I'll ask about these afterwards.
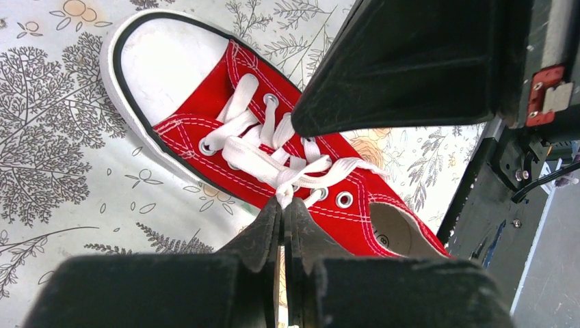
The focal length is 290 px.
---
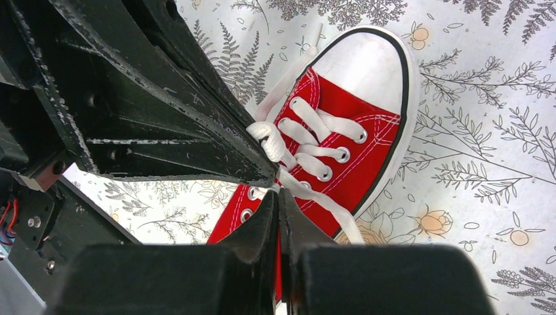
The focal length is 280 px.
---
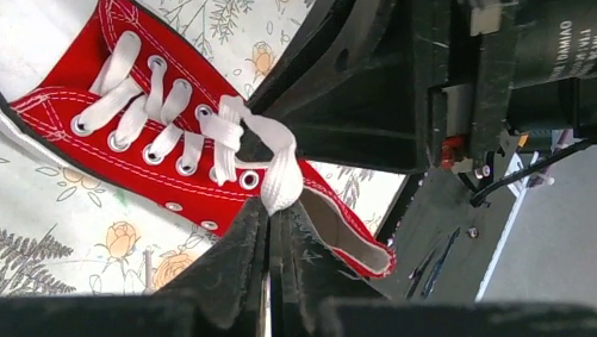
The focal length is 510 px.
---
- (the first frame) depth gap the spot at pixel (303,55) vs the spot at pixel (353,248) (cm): 6.1
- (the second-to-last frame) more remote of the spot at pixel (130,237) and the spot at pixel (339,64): spot at pixel (130,237)
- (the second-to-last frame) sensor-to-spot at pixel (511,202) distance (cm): 17.7
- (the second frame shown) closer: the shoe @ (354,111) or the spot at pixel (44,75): spot at pixel (44,75)
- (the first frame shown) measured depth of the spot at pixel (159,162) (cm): 18.4
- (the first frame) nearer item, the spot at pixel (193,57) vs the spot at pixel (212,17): spot at pixel (193,57)
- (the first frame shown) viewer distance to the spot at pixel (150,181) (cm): 18.1
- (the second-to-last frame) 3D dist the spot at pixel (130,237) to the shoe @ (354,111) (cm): 25.6
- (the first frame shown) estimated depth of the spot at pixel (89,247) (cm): 16.6
